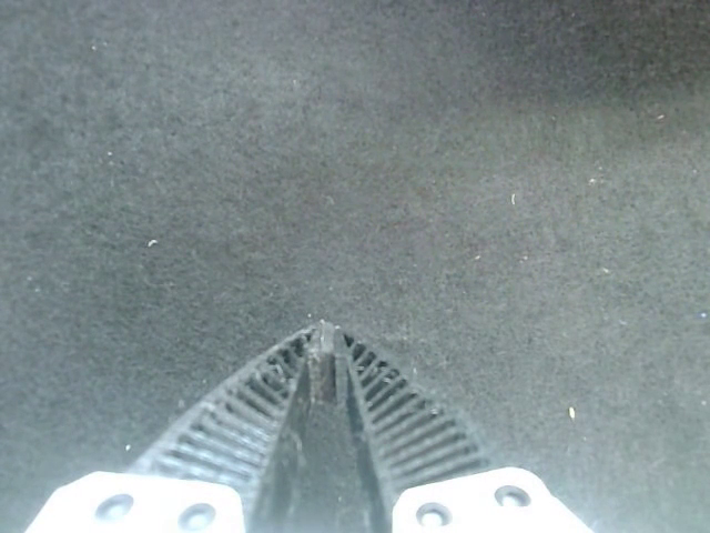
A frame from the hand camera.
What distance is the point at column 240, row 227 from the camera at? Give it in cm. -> Approximately 14.2cm.
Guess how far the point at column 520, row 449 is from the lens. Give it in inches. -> Estimated at 5.2in.
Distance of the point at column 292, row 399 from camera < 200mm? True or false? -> true
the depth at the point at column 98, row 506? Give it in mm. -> Looks like 72mm.
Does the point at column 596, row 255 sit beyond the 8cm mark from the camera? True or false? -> true
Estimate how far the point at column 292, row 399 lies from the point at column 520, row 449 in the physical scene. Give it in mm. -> Around 67mm.
